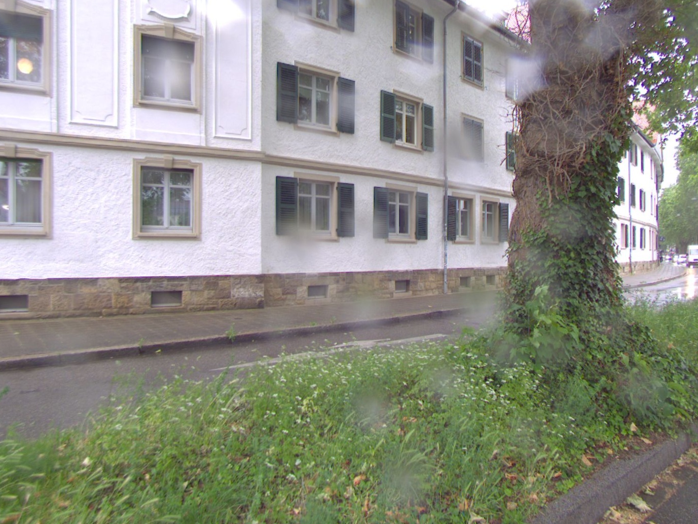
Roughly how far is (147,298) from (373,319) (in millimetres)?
5245

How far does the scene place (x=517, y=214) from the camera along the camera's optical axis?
505cm

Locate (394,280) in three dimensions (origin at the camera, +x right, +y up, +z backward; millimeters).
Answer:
(1447, -546, -15915)

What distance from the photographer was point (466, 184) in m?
18.4

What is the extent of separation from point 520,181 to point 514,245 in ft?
2.05

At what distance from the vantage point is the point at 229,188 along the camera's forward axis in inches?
492

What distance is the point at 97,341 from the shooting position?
8.54 m

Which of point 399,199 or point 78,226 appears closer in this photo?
point 78,226

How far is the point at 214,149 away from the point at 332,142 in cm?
358

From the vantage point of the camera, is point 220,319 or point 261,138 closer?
point 220,319

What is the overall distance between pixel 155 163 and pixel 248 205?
7.66 feet

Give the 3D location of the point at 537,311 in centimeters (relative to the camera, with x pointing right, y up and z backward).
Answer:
(162, -41, -431)

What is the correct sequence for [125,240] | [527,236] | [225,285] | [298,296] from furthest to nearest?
[298,296], [225,285], [125,240], [527,236]

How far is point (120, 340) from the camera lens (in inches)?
338

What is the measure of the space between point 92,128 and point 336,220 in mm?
6529

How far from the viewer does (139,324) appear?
398 inches

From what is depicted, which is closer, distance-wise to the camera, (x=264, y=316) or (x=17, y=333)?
(x=17, y=333)

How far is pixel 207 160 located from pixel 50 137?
10.8 feet

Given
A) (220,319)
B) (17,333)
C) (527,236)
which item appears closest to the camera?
(527,236)

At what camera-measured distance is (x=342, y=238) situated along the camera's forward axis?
14660mm

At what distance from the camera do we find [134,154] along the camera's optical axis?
11.6 meters

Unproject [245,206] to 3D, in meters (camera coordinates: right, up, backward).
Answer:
(-2.61, 1.35, -12.67)

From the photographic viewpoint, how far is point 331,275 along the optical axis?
47.0 ft
